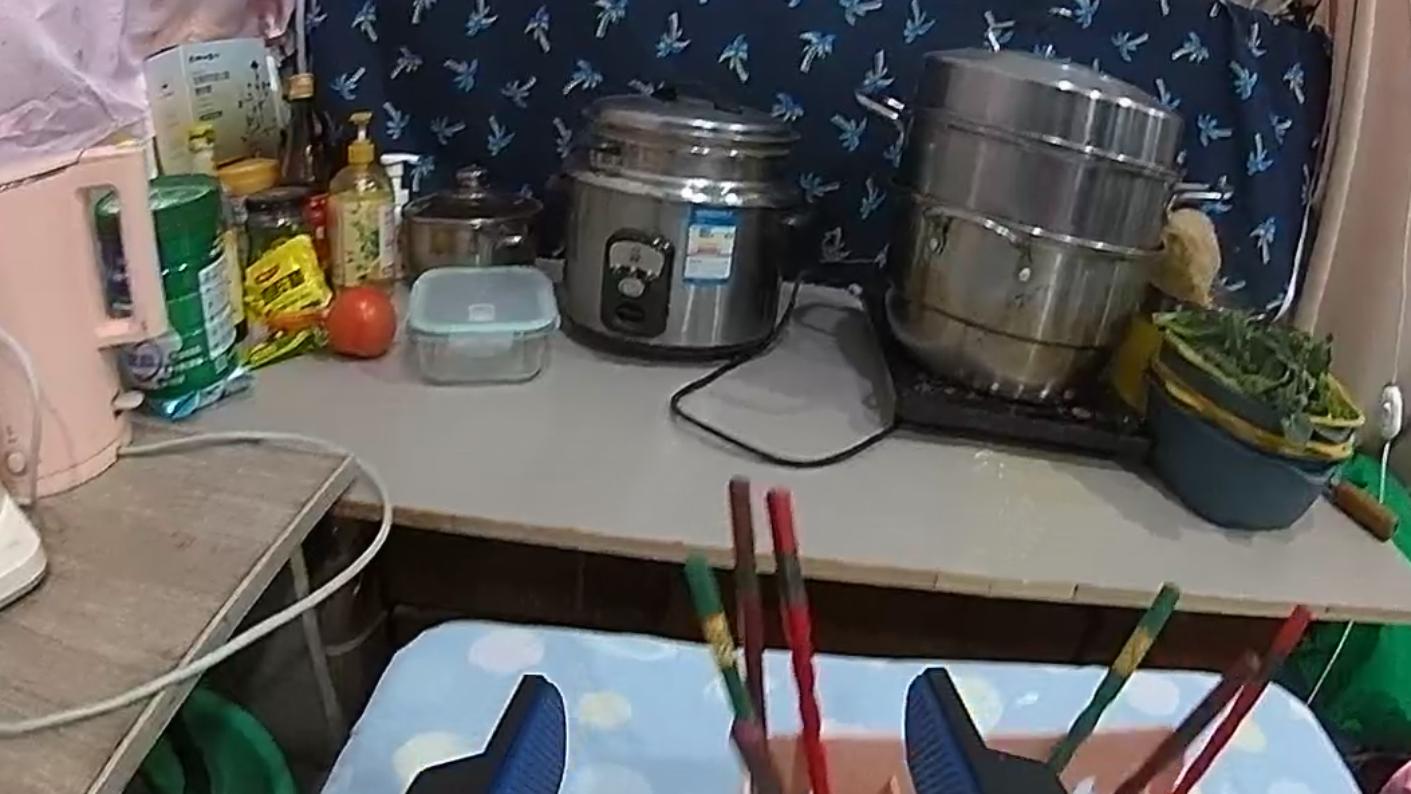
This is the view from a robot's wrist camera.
<question>From the camera's view, does putting your hand on the right side of the pink kettle and pushing move the pink kettle toward the rice cooker? Answer in JSON.</question>
<answer>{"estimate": "no"}</answer>
<question>Reading the scene left to right like a line of text, which comes first, the tomato near [362, 321] or the pink kettle? Answer in JSON.</question>
<answer>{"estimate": "the pink kettle"}</answer>
<question>Between the tomato near [362, 321] and the rice cooker, which has the larger pixel column number, counting from the image's left edge: the tomato near [362, 321] or the rice cooker? Answer in JSON.</question>
<answer>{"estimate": "the rice cooker"}</answer>
<question>Which side edge of the frame is the steel steamer pot near [1039, 234] closest to: right or left? Answer in JSON.</question>
<answer>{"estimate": "right"}</answer>
<question>Which side of the steel steamer pot near [1039, 234] do I nudge, left or right, so it ends up closer to the middle of the image? Answer in JSON.</question>
<answer>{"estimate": "right"}</answer>
